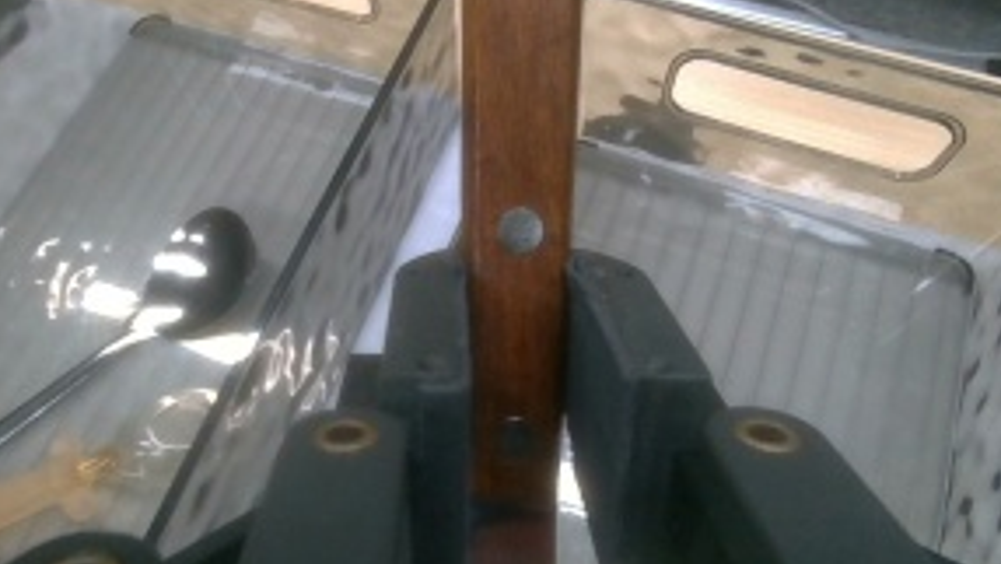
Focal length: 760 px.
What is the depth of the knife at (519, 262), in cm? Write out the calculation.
Physical size ≈ 1.1 cm
Edge pixels: (467, 262), (565, 262)
Apparent size = 565 − 467 = 98 px
Distance from the camera = focal length × physical size / apparent size = 760 × 1.1 / 98 = 8.5 cm
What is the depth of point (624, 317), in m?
0.079
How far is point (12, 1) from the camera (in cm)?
26.4
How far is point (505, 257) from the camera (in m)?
0.083
